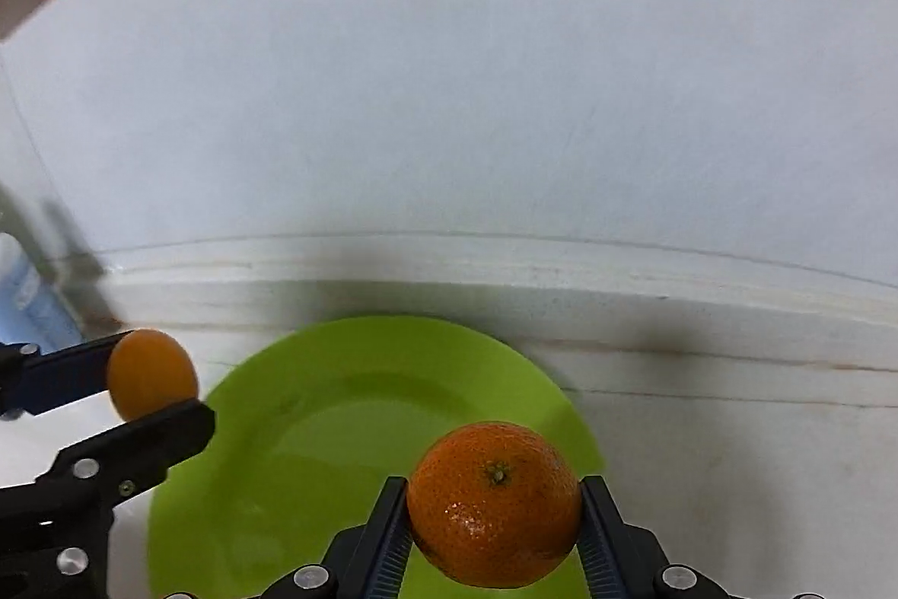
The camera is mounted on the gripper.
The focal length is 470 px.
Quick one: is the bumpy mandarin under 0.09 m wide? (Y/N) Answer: Y
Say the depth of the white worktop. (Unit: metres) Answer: Approximately 0.220 m.
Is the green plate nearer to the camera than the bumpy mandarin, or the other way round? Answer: Looks like the bumpy mandarin.
